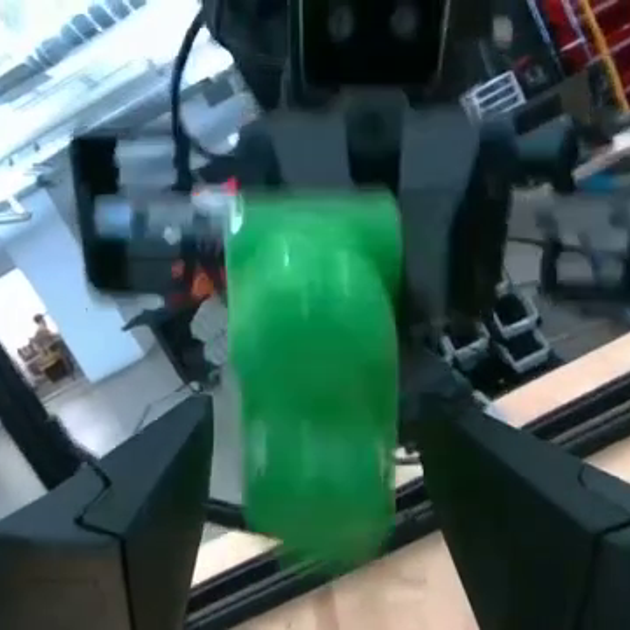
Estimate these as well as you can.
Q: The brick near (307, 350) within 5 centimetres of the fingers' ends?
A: Yes
